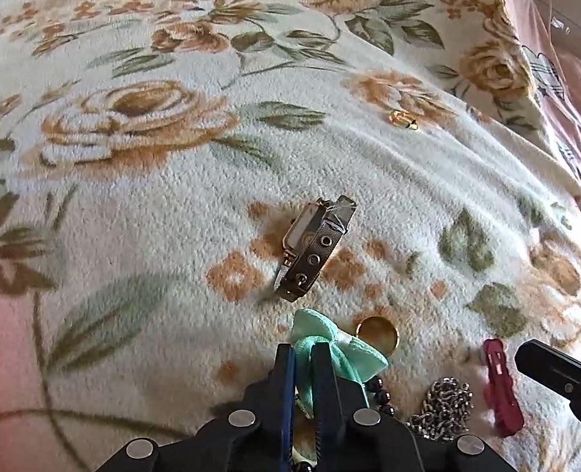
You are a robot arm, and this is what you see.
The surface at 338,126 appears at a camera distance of 10.1 inches.
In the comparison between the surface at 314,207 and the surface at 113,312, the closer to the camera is the surface at 113,312.
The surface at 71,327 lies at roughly 5.1 inches from the camera.
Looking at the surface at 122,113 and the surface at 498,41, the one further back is the surface at 498,41.
